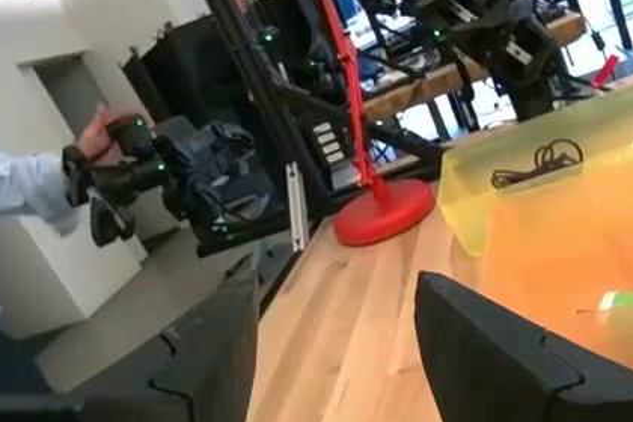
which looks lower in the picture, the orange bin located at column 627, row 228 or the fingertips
the fingertips
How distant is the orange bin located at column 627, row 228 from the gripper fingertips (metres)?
0.404 m
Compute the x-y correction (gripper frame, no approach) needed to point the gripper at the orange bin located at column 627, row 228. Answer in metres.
0.267 m right, then 0.098 m down
